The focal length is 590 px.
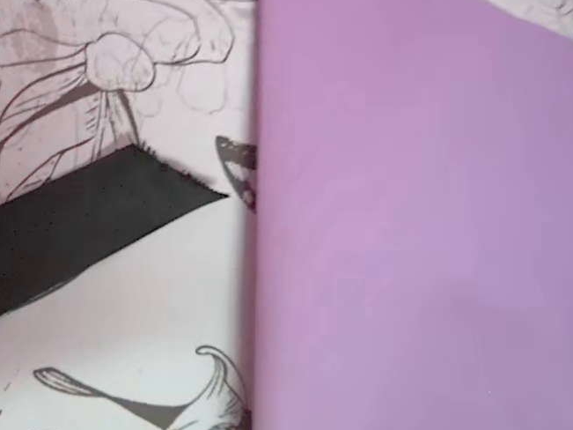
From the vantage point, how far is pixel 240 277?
0.616 feet

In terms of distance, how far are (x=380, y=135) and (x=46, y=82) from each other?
0.403 feet

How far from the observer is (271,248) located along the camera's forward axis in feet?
0.639

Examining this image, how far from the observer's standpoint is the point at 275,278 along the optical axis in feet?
0.635

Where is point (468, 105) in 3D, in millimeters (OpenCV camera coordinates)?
(67, -42, 261)

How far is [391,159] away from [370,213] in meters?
0.023

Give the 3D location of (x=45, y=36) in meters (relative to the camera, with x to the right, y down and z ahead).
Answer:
(-0.071, -0.050, 0.163)

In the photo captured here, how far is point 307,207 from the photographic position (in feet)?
0.676

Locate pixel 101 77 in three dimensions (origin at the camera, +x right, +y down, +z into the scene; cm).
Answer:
(-5.6, -3.9, 17.1)

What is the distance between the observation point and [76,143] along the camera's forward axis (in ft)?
0.536

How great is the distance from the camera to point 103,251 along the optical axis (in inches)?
6.39

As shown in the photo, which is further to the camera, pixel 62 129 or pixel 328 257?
pixel 328 257

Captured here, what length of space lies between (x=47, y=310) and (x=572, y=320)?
0.200 m

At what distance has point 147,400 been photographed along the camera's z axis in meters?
0.164

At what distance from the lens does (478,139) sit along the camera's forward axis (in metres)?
0.260

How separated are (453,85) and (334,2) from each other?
0.195ft

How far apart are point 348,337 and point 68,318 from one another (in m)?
0.091

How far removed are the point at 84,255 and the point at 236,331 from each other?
51mm

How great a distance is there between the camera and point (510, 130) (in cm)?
27.1

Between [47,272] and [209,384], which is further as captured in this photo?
[209,384]

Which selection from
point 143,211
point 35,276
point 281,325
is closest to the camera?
point 35,276

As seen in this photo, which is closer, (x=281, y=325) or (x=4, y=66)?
(x=4, y=66)

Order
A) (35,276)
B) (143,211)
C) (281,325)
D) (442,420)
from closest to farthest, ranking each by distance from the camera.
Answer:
(35,276)
(143,211)
(281,325)
(442,420)
